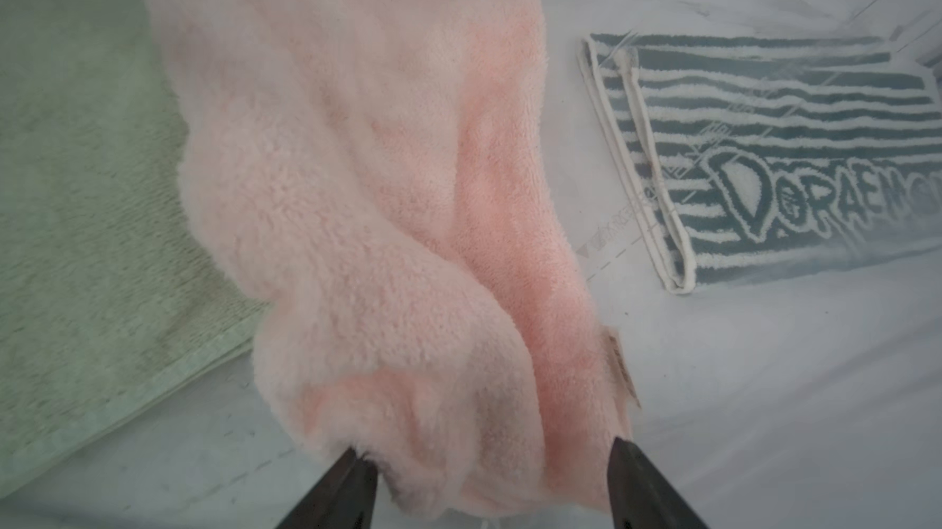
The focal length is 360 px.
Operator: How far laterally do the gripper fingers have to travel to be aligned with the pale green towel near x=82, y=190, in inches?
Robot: My estimate is 6.3 inches left.
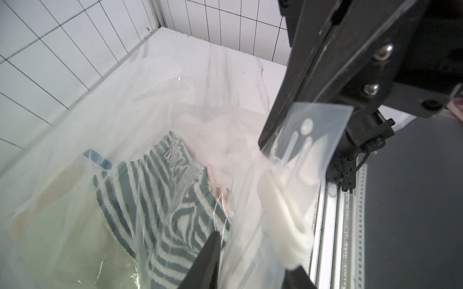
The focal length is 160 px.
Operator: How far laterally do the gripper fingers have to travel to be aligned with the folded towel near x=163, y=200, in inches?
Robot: My estimate is 6.5 inches left.
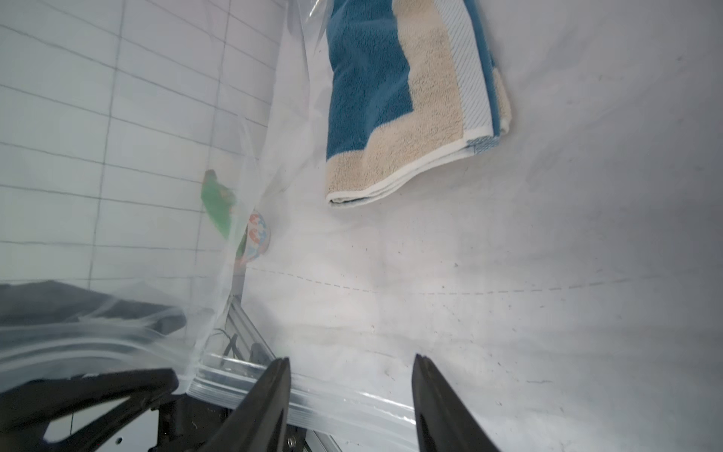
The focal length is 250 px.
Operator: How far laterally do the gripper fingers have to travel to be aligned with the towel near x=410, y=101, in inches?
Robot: My estimate is 1.8 inches right.
